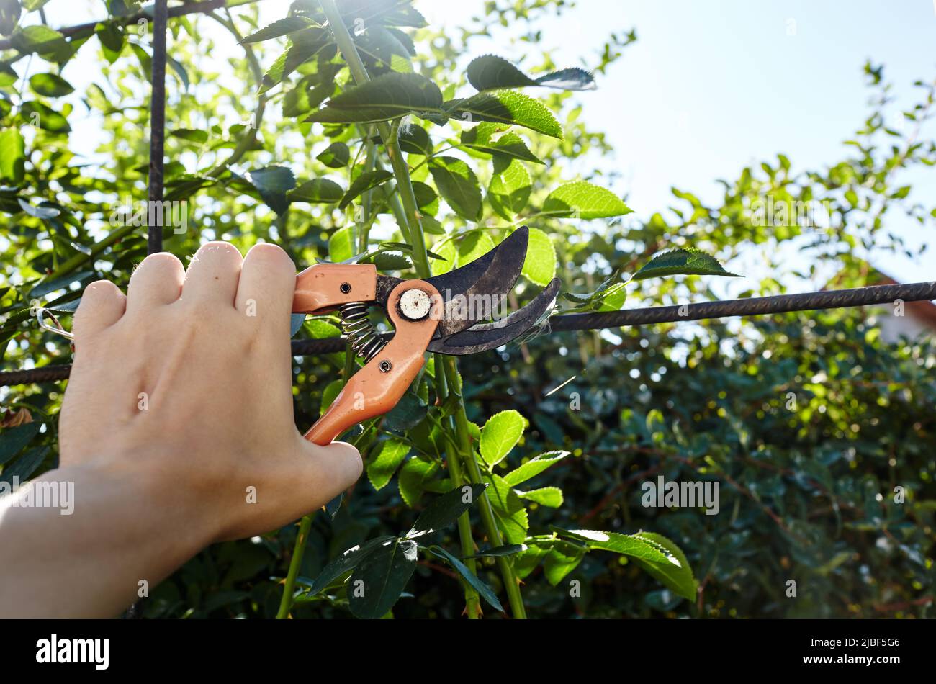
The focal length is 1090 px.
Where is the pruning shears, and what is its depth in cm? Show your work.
Position in the image: (412, 323)
Endpoints: (306, 433), (557, 278)
Size in the image = sqrt((557 - 306)^2 + (433 - 278)^2) = 295 px
Real size: about 11.3 cm
Distance from the camera = focal length * real size / size in the image = 1090 * 11.3 / 295 = 41.8 cm
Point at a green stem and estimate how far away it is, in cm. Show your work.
Position in the image: (464, 517)
Endpoints: (438, 353), (476, 618)
Size in the image = sqrt((476 - 438)^2 + (618 - 353)^2) = 268 px
Real size: about 12.0 cm
Distance from the camera = focal length * real size / size in the image = 1090 * 12.0 / 268 = 48.8 cm
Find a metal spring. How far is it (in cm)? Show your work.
Position in the image: (361, 330)
Endpoints: (346, 304), (374, 356)
Size in the image = sqrt((374 - 346)^2 + (356 - 304)^2) = 59 px
Real size: about 2.3 cm
Distance from the camera = focal length * real size / size in the image = 1090 * 2.3 / 59 = 42.5 cm
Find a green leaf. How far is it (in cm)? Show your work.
Position in the image: (645, 556)
Endpoints: (559, 531), (698, 584)
Size in the image = sqrt((698 - 559)^2 + (584 - 531)^2) = 149 px
Real size: about 6.6 cm
Distance from the camera = focal length * real size / size in the image = 1090 * 6.6 / 149 = 48.3 cm
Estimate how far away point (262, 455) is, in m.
0.364
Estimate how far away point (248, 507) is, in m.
0.364
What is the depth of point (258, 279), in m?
0.377
